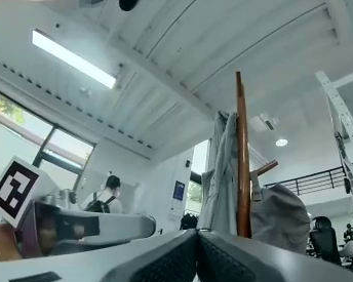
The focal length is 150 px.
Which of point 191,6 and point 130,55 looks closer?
point 191,6

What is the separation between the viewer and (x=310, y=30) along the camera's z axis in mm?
974

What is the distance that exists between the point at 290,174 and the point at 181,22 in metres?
5.899

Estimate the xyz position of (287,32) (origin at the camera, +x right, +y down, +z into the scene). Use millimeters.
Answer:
(1017, -1068, 1083)

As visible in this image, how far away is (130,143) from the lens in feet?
10.470

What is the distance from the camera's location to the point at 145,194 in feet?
10.360

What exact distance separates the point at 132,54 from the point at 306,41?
71.69 inches

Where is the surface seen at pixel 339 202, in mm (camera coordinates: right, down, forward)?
(4337, 1660, 2647)

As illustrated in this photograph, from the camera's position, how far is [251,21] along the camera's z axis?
3.704 ft

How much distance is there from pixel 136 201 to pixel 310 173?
217.61 inches

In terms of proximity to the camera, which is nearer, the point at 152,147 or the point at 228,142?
the point at 228,142

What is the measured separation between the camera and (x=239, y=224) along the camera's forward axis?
27.4 cm

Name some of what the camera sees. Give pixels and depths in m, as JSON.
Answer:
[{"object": "wooden coat rack", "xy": [241, 161], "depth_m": 0.380}]

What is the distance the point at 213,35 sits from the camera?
52.87 inches

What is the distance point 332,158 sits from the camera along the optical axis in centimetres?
368.9

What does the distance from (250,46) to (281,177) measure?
5451 millimetres

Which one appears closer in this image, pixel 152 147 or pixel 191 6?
pixel 191 6

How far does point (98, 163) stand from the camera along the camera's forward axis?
283.9cm
